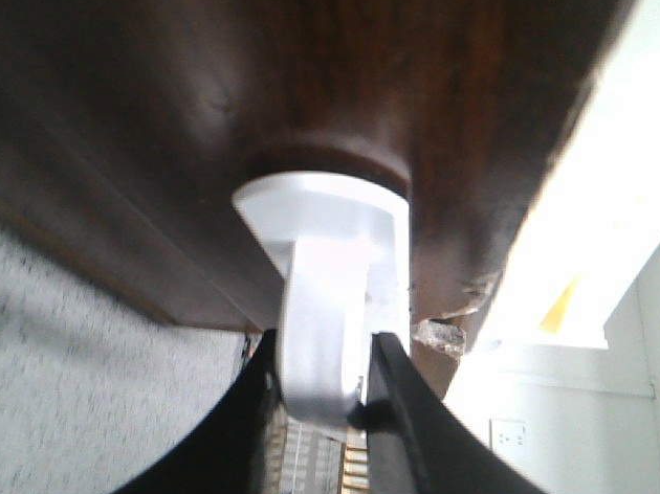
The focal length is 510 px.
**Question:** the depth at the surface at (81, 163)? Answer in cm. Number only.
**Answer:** 10.9

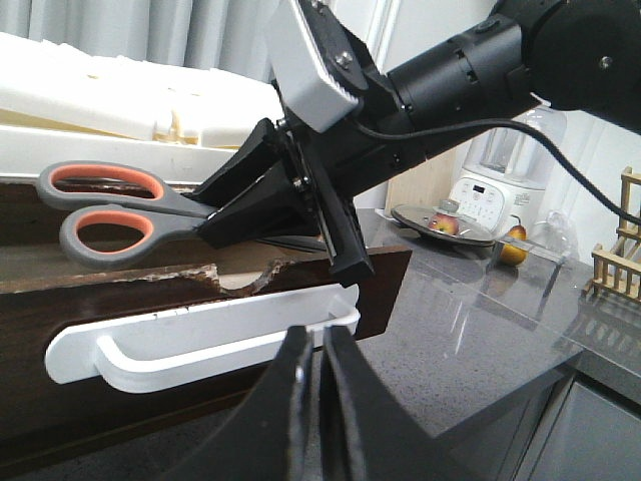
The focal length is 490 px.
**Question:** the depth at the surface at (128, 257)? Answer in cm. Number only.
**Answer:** 26.1

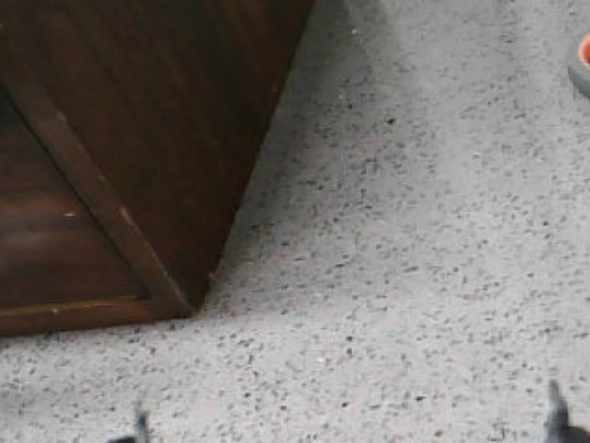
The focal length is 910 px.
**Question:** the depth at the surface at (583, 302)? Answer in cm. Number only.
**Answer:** 27.1

